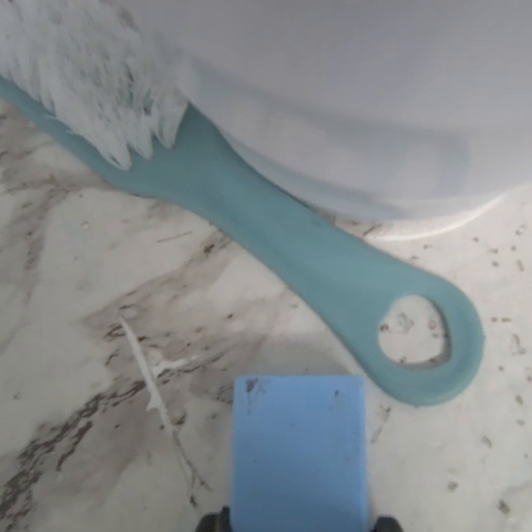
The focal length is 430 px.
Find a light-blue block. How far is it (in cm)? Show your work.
Position in the image: (299, 500)
Edge pixels: (231, 520), (368, 521)
Apparent span = √((368 − 231)² + (521 − 520)²) = 137 px
True span ≈ 2.6 cm
Distance from the camera = focal length × true span ÷ apparent span = 430 × 2.6 ÷ 137 = 8.2 cm
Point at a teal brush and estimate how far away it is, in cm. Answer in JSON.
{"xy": [63, 49], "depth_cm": 11.1}
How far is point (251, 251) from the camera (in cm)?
11.2
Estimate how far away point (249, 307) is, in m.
0.111
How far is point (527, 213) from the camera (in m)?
0.114
